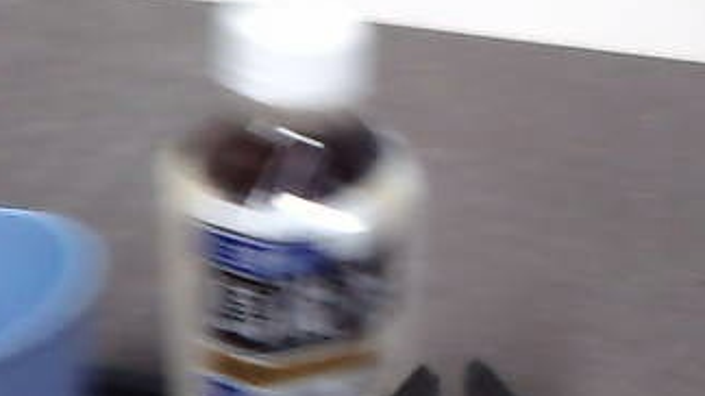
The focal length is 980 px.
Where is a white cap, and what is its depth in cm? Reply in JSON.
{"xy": [301, 57], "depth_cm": 22.4}
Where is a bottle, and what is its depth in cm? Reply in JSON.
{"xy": [290, 199], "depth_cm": 22.5}
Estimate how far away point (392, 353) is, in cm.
25.9
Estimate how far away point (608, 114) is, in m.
0.654
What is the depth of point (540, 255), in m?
0.508
